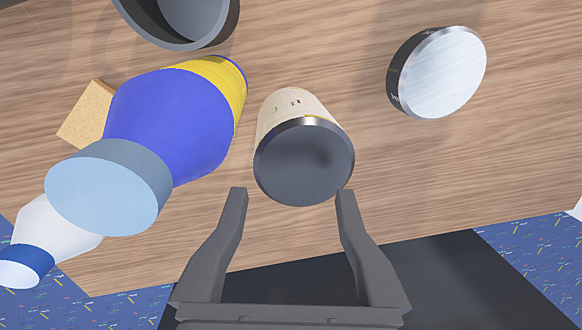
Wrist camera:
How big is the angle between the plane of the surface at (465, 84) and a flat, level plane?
0 deg.
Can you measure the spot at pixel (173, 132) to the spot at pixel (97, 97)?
0.191 m.
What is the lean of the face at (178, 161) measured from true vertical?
24 deg.
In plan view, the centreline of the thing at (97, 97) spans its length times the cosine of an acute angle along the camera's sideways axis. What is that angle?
43 deg.
